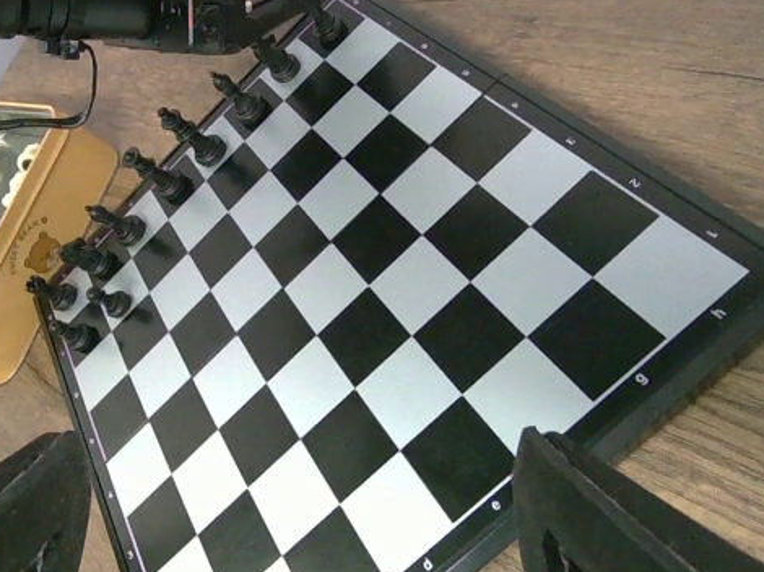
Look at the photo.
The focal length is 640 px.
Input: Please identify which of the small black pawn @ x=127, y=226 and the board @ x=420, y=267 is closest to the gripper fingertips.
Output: The board.
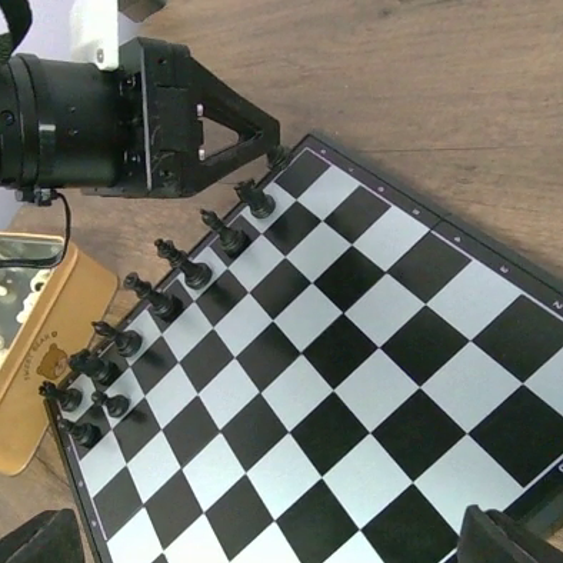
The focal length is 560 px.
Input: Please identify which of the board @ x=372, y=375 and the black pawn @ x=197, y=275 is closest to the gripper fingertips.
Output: The board.
